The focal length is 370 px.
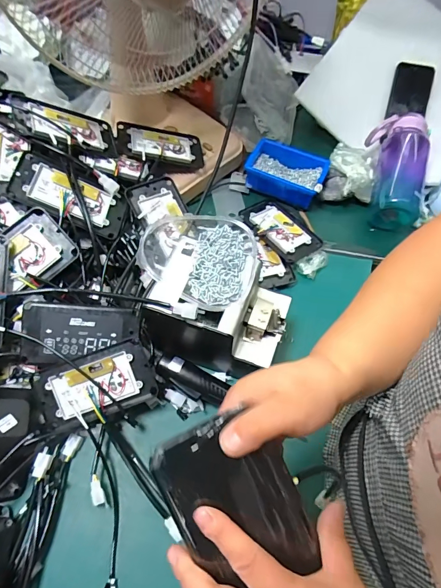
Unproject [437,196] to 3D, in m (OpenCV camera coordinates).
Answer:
(0.437, -0.194, 0.773)

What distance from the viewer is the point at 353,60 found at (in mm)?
845

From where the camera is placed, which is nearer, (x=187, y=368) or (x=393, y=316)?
(x=393, y=316)

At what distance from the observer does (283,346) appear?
2.005ft

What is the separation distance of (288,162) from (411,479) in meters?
0.669

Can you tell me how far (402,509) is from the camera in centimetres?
25.9

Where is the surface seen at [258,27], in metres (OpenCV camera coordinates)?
(0.083, -0.576, 0.872)

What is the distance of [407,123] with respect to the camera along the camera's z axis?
731 mm

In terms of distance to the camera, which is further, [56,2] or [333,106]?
[333,106]

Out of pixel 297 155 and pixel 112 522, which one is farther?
pixel 297 155

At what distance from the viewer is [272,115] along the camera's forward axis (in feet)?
2.843

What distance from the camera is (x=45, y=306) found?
1.663 feet

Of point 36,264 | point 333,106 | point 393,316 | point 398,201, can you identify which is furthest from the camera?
point 333,106

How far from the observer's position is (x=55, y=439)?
490mm

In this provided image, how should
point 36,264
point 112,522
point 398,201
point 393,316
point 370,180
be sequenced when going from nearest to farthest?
point 393,316 < point 112,522 < point 36,264 < point 398,201 < point 370,180

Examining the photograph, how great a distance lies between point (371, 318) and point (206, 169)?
542mm

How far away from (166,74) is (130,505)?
709 millimetres

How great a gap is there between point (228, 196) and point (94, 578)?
2.198 ft

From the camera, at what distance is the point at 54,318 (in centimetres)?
50.7

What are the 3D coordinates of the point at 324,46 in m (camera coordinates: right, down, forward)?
(0.253, -0.595, 0.966)

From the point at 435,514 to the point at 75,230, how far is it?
1.781 ft

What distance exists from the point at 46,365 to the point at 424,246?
18.66 inches

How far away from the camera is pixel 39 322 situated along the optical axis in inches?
19.80
